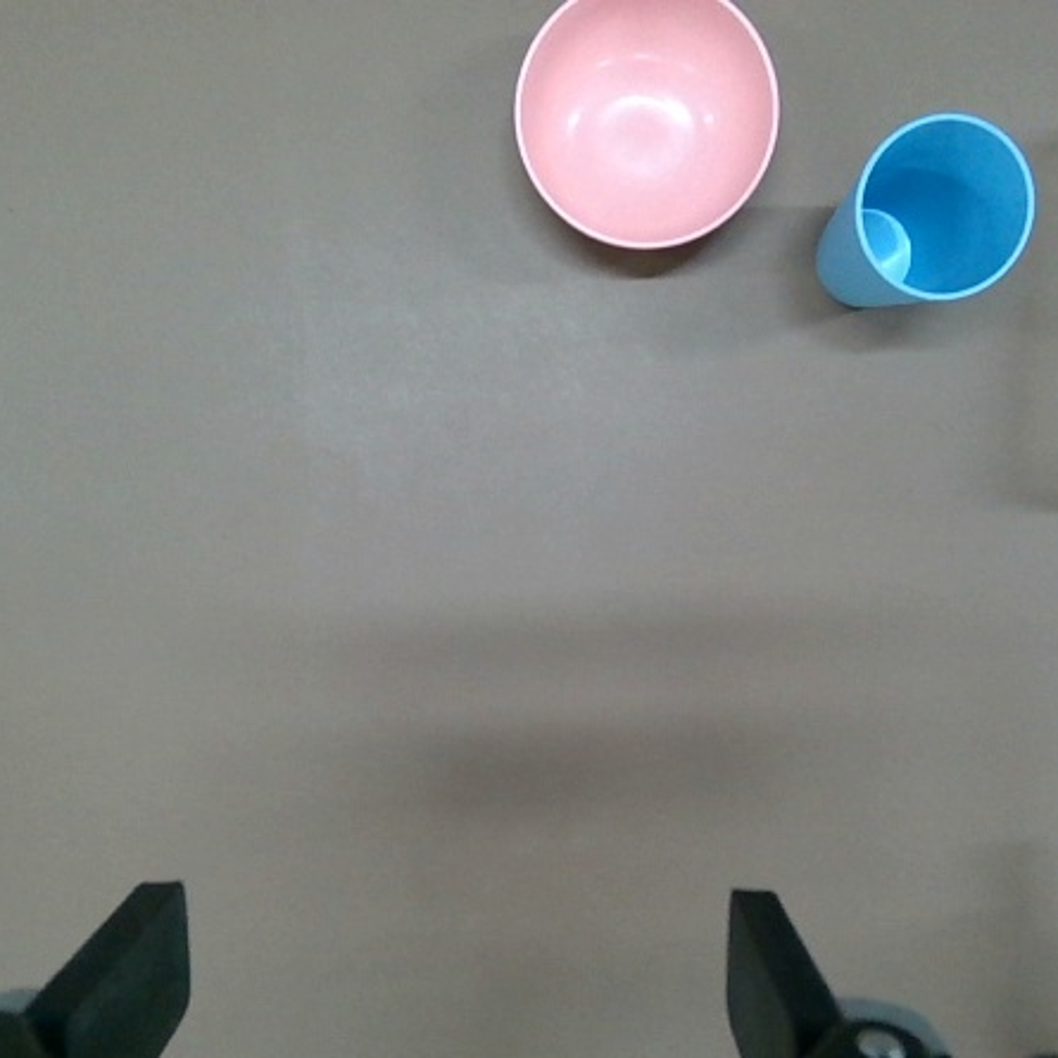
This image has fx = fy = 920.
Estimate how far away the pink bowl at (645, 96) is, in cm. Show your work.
Actual size ≈ 13.4 cm
Edges: (517, 124), (776, 124)
Apparent size = 776 - 517 = 259 px
Depth = focal length × actual size / apparent size = 920 × 13.4 / 259 = 47.6 cm
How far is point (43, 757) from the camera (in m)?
0.568
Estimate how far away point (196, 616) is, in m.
0.556
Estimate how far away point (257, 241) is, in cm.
52.9
